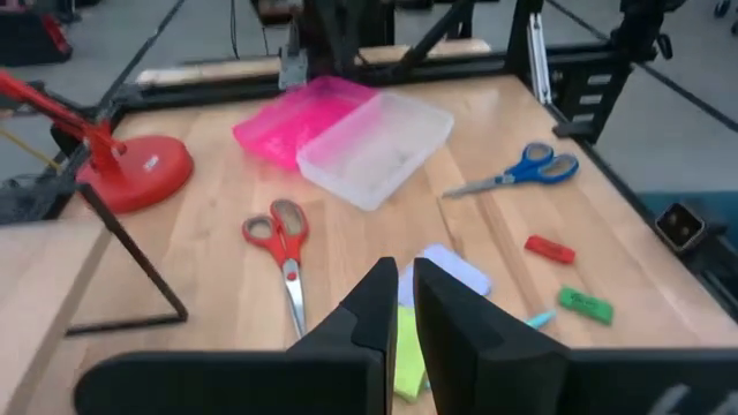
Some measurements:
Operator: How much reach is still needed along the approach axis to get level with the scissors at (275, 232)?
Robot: around 0.307 m
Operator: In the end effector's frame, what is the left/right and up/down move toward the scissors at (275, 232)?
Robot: 0.125 m to the left; 0.118 m down
